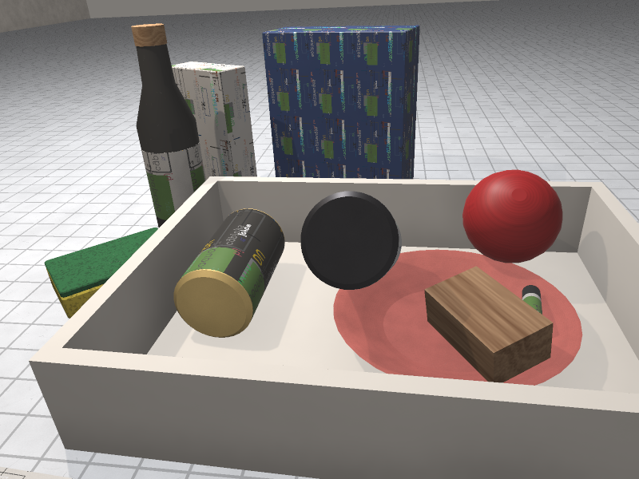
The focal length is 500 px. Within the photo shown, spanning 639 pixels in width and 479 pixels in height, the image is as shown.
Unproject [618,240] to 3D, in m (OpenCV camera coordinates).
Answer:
(0.246, 0.001, 0.413)

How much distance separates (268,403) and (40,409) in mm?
194

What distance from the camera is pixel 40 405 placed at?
0.363 meters

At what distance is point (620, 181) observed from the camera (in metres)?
0.676

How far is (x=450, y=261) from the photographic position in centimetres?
47.4

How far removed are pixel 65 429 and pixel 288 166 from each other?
0.405m

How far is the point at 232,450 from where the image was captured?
0.988 ft

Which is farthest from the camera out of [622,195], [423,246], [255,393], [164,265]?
[622,195]

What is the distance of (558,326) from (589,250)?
0.131 meters

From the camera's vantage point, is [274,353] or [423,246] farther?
[423,246]

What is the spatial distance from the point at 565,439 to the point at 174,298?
0.948ft

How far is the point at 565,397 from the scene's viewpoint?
0.818 ft

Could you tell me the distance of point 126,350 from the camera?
0.374m

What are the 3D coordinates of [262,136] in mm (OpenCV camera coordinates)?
(-108, -193, 947)

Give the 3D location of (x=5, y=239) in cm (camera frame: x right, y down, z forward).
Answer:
(-38.2, 0.0, 61.0)

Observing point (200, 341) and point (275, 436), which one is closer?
point (275, 436)

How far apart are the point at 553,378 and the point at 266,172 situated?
0.523 meters

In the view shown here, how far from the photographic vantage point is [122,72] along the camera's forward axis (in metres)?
1.725

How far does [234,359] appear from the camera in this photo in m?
0.393

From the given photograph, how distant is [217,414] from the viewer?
0.946ft

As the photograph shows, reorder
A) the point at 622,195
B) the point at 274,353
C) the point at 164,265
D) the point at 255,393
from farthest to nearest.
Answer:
the point at 622,195, the point at 164,265, the point at 274,353, the point at 255,393

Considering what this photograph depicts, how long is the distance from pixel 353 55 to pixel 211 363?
38.7 cm
